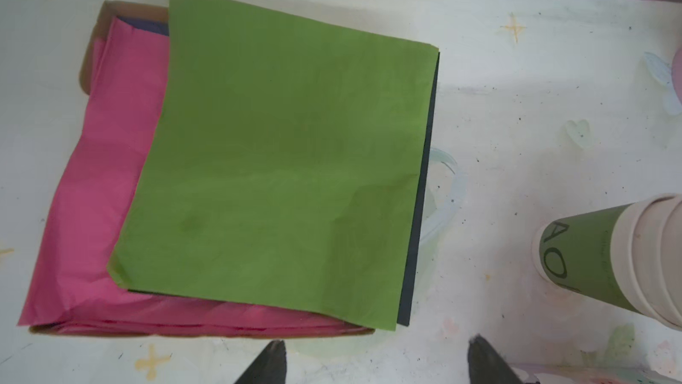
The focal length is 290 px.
If you guide a person facing the camera toward the pink napkin @ (75, 300) by clock directions, with 12 straight ahead, is it closer to 3 o'clock or 9 o'clock?
3 o'clock
If this photo were flipped vertically, which side would the pink napkin @ (75, 300) be on, left or right?
left
